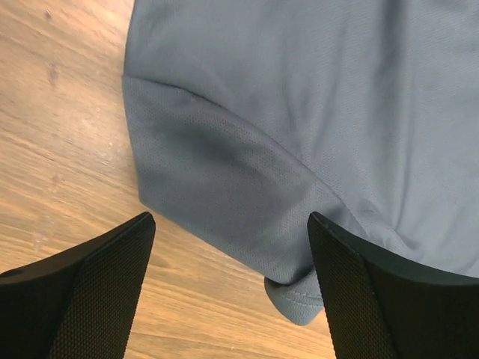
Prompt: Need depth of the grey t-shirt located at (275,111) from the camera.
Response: 17.0 centimeters

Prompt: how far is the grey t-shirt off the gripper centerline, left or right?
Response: Right: 2.6 centimeters

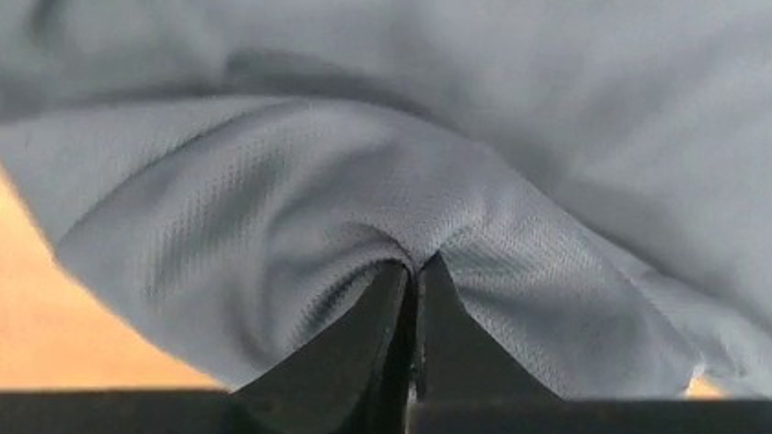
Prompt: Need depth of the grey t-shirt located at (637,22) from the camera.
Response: 19.3 centimeters

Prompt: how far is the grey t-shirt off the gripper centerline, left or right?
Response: Right: 5.8 centimeters

